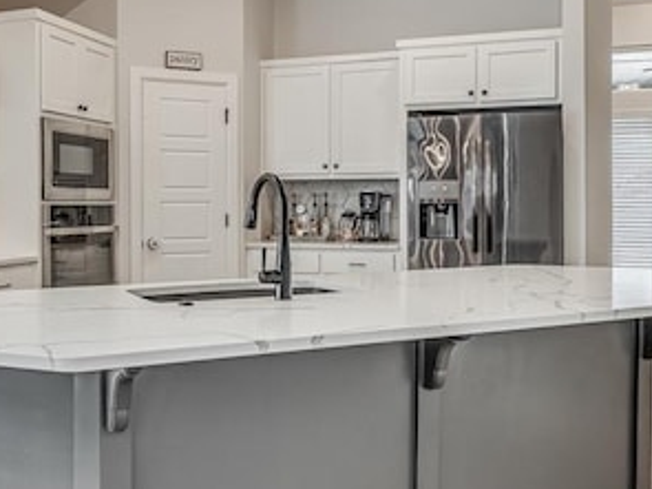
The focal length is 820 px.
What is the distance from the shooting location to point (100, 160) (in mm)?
4621

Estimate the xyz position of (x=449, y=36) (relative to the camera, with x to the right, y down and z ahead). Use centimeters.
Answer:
(75, -130, 529)

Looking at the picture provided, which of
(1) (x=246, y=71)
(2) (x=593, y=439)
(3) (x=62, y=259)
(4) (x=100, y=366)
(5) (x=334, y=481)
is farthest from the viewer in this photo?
(1) (x=246, y=71)

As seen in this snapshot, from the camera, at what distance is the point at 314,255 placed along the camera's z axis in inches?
205

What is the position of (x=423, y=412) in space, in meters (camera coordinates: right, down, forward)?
(0.25, 0.44, 2.30)

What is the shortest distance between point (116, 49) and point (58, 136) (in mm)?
874

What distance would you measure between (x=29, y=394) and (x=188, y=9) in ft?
12.2

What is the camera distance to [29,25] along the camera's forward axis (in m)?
4.03

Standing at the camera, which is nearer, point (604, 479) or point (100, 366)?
point (100, 366)

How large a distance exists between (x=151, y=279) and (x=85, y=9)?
1791mm

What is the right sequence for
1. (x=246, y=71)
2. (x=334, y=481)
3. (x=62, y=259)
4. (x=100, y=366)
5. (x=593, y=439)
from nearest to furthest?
(x=100, y=366) < (x=334, y=481) < (x=593, y=439) < (x=62, y=259) < (x=246, y=71)

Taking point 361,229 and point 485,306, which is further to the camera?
point 361,229

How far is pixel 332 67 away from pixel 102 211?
1762mm

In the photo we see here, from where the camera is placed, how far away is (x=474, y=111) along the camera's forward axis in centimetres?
498

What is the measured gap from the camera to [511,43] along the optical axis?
496cm

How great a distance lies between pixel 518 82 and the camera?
16.3 ft

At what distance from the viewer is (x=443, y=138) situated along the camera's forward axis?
191 inches

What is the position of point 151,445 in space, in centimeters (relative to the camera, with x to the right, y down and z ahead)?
(-40, 45, 184)

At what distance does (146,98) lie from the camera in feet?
15.8

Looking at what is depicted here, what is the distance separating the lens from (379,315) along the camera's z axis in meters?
2.08

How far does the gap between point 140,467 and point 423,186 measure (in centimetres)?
330

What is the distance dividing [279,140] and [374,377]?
133 inches

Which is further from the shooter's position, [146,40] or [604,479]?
[146,40]
